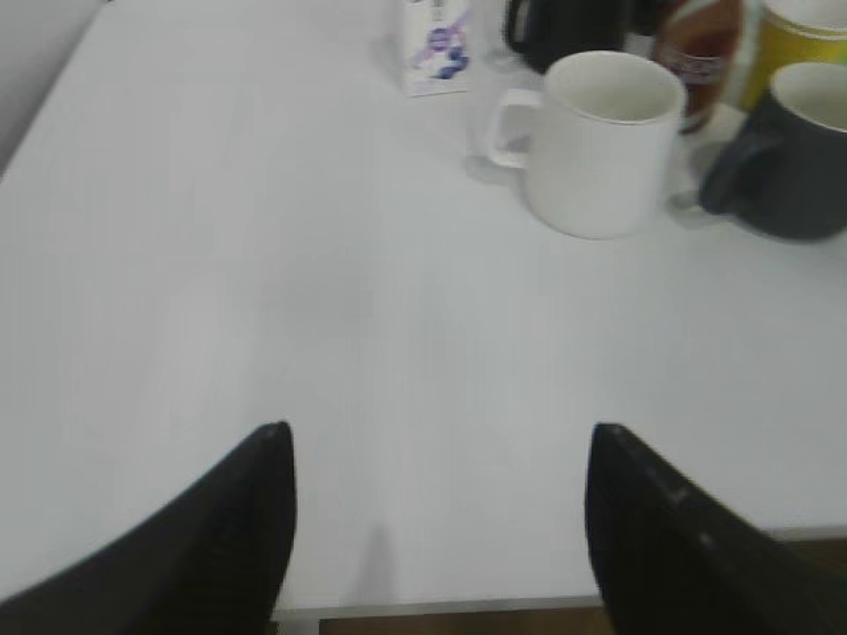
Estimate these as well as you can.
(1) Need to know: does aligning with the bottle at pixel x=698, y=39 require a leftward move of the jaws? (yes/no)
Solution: no
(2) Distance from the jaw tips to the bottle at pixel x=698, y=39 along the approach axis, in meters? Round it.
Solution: Around 0.39 meters forward.
